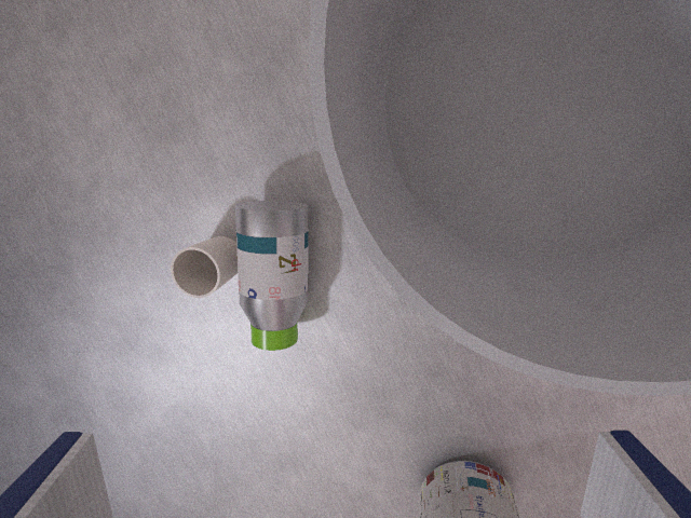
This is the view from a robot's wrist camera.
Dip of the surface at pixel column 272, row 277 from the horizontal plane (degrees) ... 18
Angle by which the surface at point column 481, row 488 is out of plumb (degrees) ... 0
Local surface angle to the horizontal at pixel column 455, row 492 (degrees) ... 90
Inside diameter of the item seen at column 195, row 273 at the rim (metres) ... 0.029
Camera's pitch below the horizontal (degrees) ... 72
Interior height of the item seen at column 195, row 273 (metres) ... 0.035
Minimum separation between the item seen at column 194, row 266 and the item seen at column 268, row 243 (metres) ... 0.006
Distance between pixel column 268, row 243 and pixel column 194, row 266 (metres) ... 0.072
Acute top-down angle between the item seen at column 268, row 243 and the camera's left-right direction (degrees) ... 88
